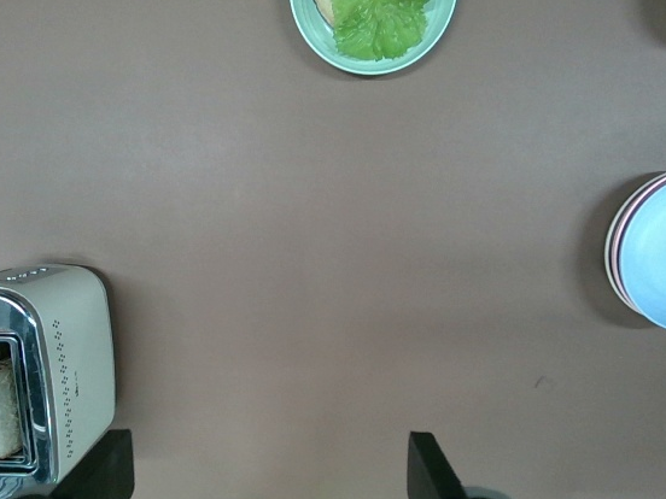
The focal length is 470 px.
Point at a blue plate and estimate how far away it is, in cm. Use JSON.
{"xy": [650, 247], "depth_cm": 59.0}
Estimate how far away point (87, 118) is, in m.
0.61
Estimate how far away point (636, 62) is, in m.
0.57
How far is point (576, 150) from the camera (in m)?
0.59
